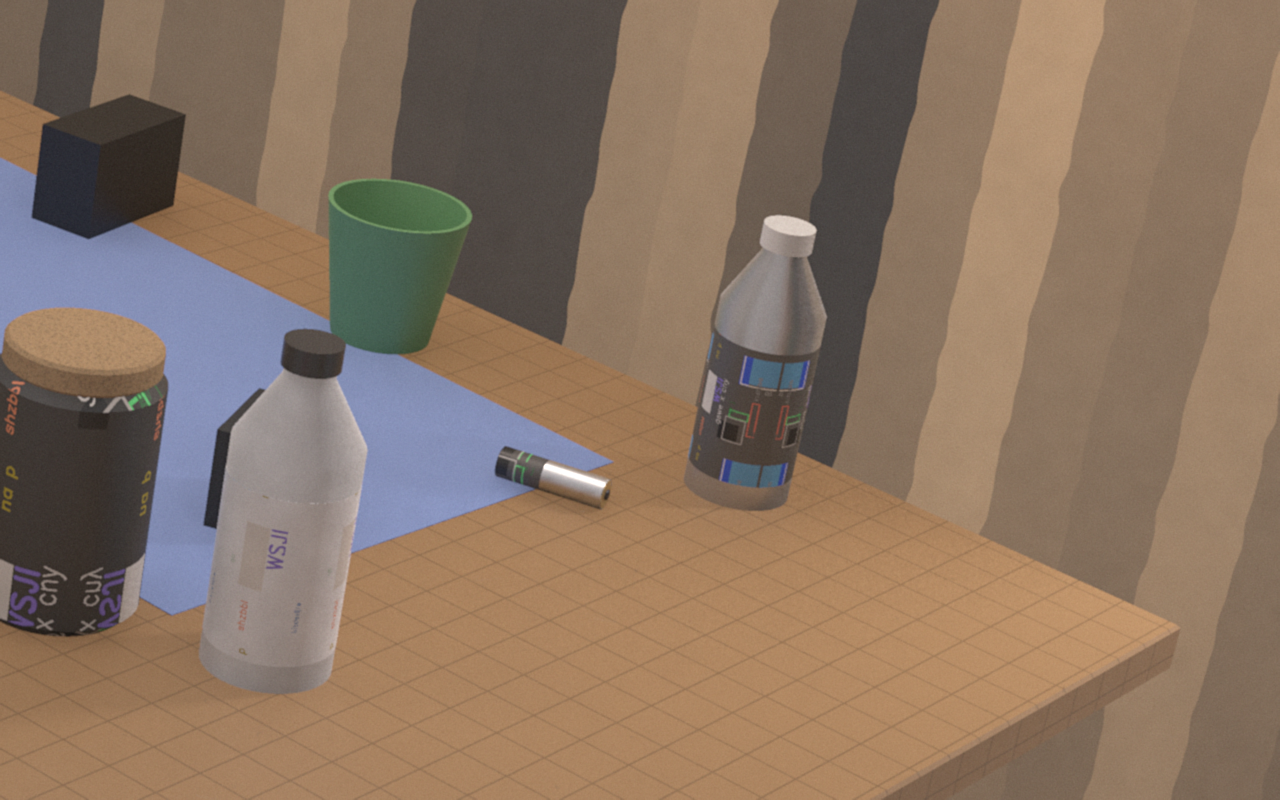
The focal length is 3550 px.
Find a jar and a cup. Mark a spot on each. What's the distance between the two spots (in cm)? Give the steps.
Jar: at (77, 467), depth ≈ 170.9 cm
Cup: at (391, 261), depth ≈ 212.0 cm
Gap in the image plane ≈ 16.8 cm
Depth gap = 212.0 - 170.9 = 41.1 cm
Distance = sqrt(gap in the image plane^2 + depth gap^2) = sqrt(16.8^2 + 41.1^2) = 44.4 cm
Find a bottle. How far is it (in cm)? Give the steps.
Pixel: (286, 526)
Edges: (259, 691), (316, 330)
Size in the image = sqrt((316 - 259)^2 + (691 - 330)^2) = 365 px
True size ≈ 18.1 cm
Depth = focal length * true size / size in the image = 3550 * 18.1 / 365 = 176.0 cm
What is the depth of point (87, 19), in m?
2.747
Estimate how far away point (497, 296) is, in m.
2.565
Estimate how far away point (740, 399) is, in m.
2.014
